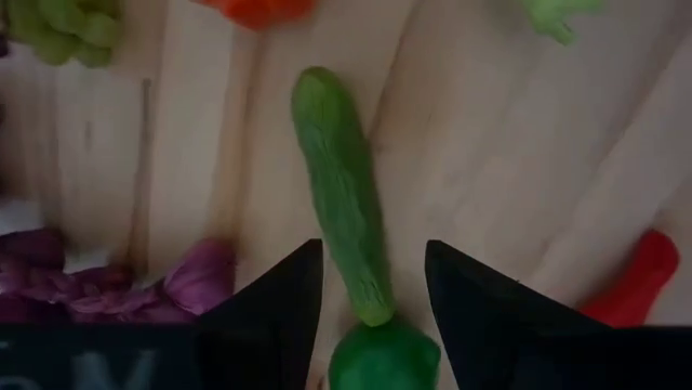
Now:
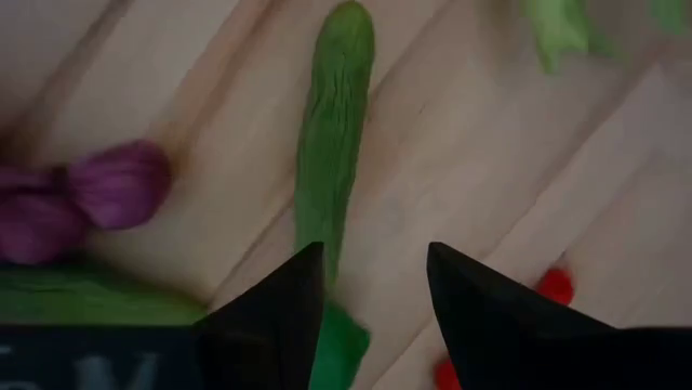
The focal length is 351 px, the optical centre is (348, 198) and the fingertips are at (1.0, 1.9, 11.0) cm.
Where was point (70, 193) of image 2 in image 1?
[173, 300]
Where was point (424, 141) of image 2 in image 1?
[442, 151]
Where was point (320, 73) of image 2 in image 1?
[306, 149]
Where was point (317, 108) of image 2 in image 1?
[316, 181]
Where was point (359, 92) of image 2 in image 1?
[349, 150]
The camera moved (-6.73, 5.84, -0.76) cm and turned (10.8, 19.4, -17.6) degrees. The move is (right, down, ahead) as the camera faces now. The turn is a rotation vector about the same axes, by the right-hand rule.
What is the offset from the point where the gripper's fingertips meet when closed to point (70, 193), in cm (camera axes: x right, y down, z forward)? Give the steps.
Match in image 1: (173, 300)
Lens distortion: small
With the camera's turn undone = (173, 300) rotated by (-10.8, -19.4, 17.6) degrees = (-85, 316)
Disparity in x = -85 - 70 = -155 px
Pixels from centre = -85 - 348 = -433 px
Depth = (focal length × move right - pixels from centre × move ahead) / disparity = (351 × (-6.73) - (-433) × (-0.76)) / (-155) = (-2362.23 - 329.08) / (-155) = -2691.31 / (-155) = 17.4 cm
Right of the camera = (x - centre x) × depth / focal length = (70 - 348) × 17.4 / 351 = -13.8 cm
Down from the camera = (y - centre y) × depth / focal length = (193 - 198) × 17.4 / 351 = -0.2 cm
Offset = (right, down, depth) - fingertips = (-13.8, -0.2, 17.4) - (1.0, 1.9, 11.0) = (-14.8, -2.1, 6.4) cm
Would the fingertips close on that exact spot? no
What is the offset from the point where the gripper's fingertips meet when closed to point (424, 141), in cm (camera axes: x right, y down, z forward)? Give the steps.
Match in image 1: (442, 151)
Lens distortion: small
With the camera's turn undone = (442, 151) rotated by (-10.8, -19.4, 17.6) degrees = (322, 229)
Disparity in x = 322 - 424 = -102 px
Pixels from centre = 322 - 348 = -26 px
Depth = (focal length × move right - pixels from centre × move ahead) / disparity = (351 × (-6.73) - (-26) × (-0.76)) / (-102) = (-2362.23 - 19.76) / (-102) = -2381.99 / (-102) = 23.4 cm
Right of the camera = (x - centre x) × depth / focal length = (424 - 348) × 23.4 / 351 = 5.1 cm
Down from the camera = (y - centre y) × depth / focal length = (141 - 198) × 23.4 / 351 = -3.8 cm
Offset = (right, down, depth) - fingertips = (5.1, -3.8, 23.4) - (1.0, 1.9, 11.0) = (4.1, -5.7, 12.4) cm
Would the fingertips close on that exact spot? no
